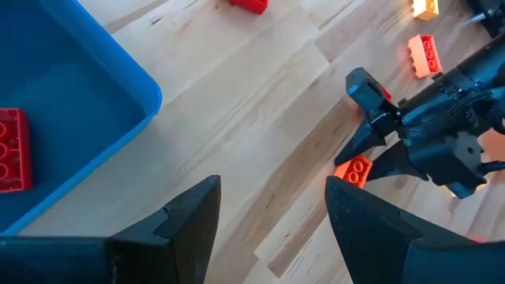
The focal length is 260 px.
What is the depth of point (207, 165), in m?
0.275
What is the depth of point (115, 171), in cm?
24.2
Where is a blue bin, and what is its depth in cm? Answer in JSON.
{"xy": [72, 103], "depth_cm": 23.5}
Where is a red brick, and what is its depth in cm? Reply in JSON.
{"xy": [13, 150], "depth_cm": 19.9}
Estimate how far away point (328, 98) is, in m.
0.348
